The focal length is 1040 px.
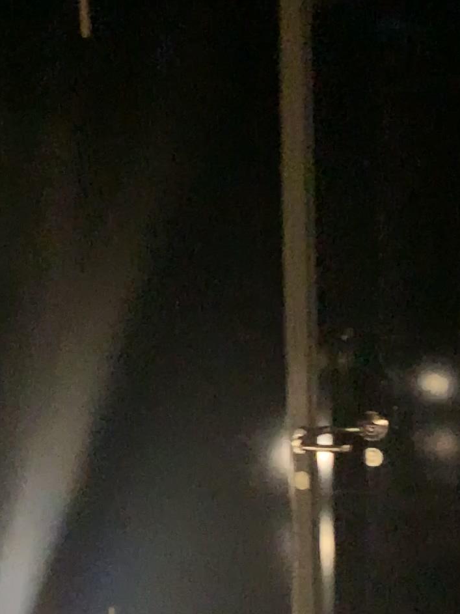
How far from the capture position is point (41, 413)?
3.19m

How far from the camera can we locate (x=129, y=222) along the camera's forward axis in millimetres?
3025

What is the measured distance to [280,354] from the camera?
2.85m

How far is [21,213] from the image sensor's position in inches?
123

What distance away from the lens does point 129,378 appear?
3.05 m

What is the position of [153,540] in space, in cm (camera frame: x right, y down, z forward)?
(-23, 69, 307)

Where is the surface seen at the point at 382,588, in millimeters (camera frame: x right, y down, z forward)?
(413, 761, 2800)

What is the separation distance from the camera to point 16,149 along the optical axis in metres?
3.14

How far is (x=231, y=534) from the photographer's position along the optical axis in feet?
9.71

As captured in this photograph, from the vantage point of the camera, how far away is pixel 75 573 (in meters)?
3.17

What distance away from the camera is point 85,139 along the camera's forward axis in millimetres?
3050

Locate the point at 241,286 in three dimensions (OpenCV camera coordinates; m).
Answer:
(0.03, -0.06, 2.89)
